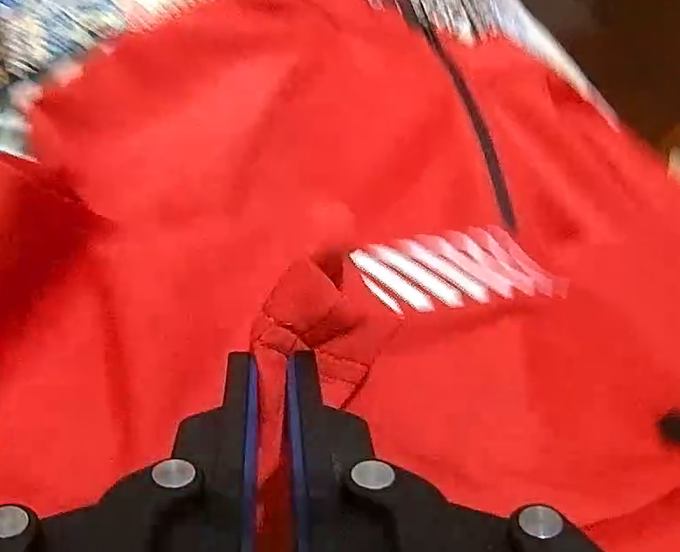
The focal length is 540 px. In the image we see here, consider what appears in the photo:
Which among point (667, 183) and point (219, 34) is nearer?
point (219, 34)

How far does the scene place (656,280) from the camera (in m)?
0.294

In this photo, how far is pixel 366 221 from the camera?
23.7cm

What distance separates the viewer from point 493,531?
0.238 ft

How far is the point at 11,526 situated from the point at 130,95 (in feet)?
0.681

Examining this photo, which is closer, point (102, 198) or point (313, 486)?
point (313, 486)

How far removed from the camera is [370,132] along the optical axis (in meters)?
0.260

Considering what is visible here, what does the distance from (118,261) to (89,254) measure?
0.011 metres

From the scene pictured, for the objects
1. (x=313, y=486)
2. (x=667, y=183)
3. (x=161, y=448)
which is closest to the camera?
(x=313, y=486)

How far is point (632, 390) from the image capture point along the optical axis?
0.230 meters

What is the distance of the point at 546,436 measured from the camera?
7.47 inches

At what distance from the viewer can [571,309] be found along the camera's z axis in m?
0.239

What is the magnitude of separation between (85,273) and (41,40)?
171 mm

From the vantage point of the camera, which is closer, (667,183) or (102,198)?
(102,198)

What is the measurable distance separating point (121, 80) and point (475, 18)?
0.388 metres

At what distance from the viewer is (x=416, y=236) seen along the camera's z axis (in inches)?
9.35

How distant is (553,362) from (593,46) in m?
1.888

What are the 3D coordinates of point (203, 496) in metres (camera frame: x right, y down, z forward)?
(-0.020, 0.034, 0.076)

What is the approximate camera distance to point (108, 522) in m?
0.064

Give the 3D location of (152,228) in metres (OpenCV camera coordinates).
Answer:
(-0.071, -0.018, 0.195)

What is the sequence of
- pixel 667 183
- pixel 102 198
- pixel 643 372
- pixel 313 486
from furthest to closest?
1. pixel 667 183
2. pixel 643 372
3. pixel 102 198
4. pixel 313 486

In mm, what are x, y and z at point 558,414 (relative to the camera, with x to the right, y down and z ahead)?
(88, 56, 199)

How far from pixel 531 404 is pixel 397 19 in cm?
26.2
